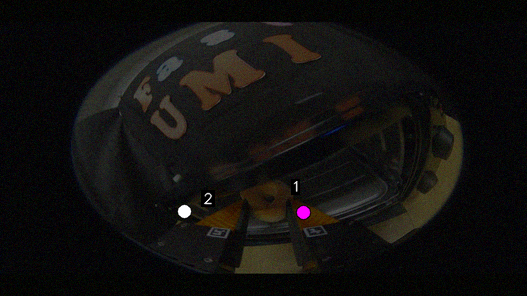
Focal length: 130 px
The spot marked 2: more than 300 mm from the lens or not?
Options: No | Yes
No

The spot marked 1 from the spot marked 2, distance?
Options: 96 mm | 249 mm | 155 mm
155 mm

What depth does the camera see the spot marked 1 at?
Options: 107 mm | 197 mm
107 mm

